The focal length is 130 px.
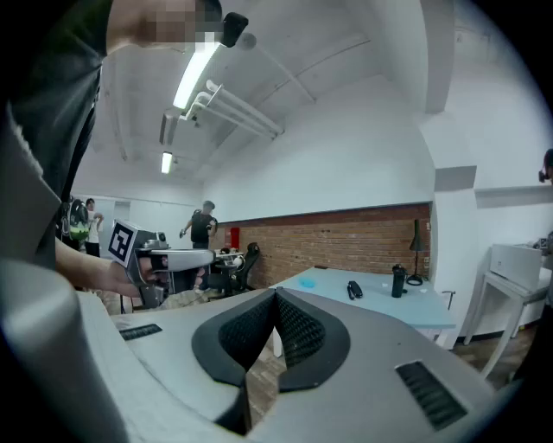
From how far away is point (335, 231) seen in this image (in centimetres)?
144.7

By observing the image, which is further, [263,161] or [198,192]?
[198,192]

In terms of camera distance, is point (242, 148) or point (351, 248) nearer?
point (351, 248)

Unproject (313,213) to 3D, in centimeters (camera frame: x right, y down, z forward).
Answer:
(46.0, -8.5, 154.4)

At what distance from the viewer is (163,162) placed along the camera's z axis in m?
2.684

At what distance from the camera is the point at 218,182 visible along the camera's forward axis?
3.689m

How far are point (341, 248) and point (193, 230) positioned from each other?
8.100 ft

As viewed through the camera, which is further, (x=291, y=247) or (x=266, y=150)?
(x=266, y=150)

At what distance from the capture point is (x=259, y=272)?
90.50 inches

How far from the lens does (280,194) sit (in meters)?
1.910

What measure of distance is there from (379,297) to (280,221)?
1.601 m

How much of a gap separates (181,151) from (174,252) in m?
3.902

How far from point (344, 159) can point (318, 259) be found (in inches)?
47.98

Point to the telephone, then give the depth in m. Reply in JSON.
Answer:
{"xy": [354, 290], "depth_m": 0.775}

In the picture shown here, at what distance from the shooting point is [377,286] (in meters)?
0.849

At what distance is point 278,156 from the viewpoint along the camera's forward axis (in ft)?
6.560

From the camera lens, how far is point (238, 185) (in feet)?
9.178

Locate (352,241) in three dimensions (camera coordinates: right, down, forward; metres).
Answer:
(0.851, 0.236, 1.298)
